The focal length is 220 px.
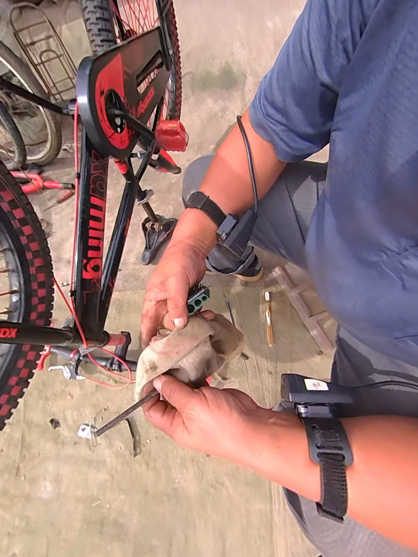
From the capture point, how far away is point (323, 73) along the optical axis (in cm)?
19.9

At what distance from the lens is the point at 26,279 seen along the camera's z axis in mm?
351

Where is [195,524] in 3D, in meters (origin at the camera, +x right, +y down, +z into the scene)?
(-0.035, 0.638, 0.575)

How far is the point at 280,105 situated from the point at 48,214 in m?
1.030

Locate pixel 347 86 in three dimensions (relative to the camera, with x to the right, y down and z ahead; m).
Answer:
(0.119, -0.165, 0.191)

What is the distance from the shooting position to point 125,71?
0.464 metres

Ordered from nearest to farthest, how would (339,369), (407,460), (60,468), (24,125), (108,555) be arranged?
1. (407,460)
2. (339,369)
3. (108,555)
4. (60,468)
5. (24,125)

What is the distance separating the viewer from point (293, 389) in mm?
250

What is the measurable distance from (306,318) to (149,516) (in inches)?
27.81

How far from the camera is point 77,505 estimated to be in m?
0.594

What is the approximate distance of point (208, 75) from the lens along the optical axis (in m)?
1.177

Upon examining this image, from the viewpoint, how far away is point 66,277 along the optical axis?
85.9 centimetres

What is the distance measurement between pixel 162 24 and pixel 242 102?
2.050ft

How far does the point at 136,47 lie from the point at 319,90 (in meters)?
0.519

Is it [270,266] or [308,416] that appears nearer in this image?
[308,416]

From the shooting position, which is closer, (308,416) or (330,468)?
(330,468)

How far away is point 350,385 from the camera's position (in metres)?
0.320

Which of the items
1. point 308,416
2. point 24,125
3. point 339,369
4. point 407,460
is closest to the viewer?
point 407,460

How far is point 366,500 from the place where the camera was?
188 mm

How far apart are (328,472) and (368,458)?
0.037 meters

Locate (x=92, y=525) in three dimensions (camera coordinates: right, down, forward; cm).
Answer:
(-30.6, 64.7, 58.1)

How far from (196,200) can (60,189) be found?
40.08 inches

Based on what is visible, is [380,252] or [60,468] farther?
[60,468]
